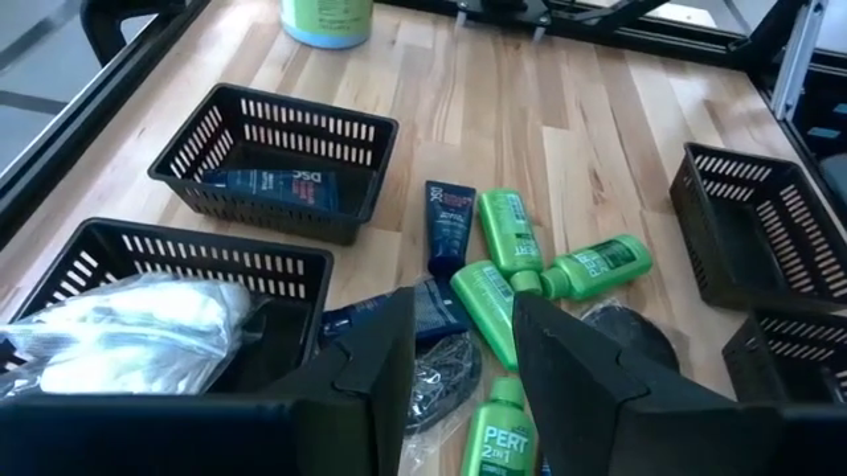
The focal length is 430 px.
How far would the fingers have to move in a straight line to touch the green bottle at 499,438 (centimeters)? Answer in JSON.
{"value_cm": 17.0}
